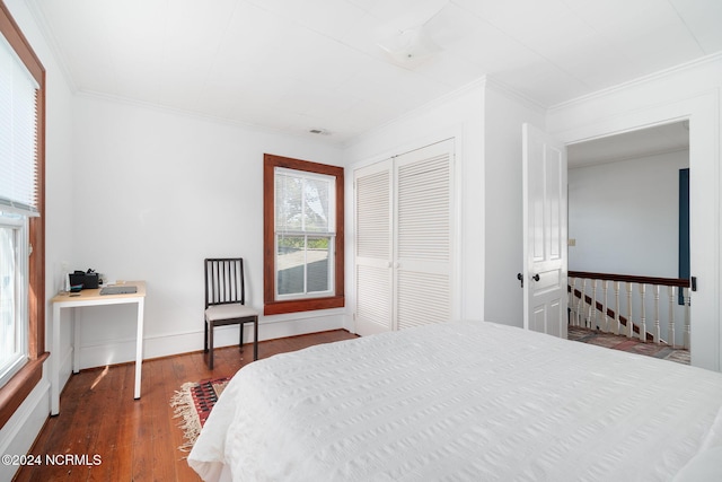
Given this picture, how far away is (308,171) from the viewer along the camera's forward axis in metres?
4.21

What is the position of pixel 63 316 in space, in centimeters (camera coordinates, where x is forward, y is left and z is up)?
(266, 238, -60)

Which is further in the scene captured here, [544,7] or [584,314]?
[584,314]

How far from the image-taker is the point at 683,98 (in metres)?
2.47

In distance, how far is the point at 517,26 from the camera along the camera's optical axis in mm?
2039

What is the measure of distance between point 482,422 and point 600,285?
4515 millimetres

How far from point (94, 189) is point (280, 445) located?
328 cm

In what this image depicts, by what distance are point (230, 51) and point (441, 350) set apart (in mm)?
2366

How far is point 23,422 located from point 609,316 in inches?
220

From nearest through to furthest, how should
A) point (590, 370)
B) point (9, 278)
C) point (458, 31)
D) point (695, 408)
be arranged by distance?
point (695, 408) < point (590, 370) < point (9, 278) < point (458, 31)

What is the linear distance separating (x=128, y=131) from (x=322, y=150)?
209cm

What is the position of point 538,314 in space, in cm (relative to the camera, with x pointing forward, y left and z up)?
(282, -151, -62)

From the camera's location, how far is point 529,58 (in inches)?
94.6

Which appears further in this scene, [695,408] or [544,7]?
[544,7]

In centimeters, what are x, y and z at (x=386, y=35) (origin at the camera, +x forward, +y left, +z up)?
(212, -16, 131)

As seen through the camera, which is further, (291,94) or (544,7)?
(291,94)

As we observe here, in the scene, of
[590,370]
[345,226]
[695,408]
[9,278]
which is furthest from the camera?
[345,226]

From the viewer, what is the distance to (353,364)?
1352 mm

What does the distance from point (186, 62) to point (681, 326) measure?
634cm

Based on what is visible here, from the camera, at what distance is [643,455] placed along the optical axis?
0.78 meters

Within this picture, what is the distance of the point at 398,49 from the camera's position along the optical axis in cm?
208

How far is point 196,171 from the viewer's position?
353 centimetres

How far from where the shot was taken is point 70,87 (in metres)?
2.79
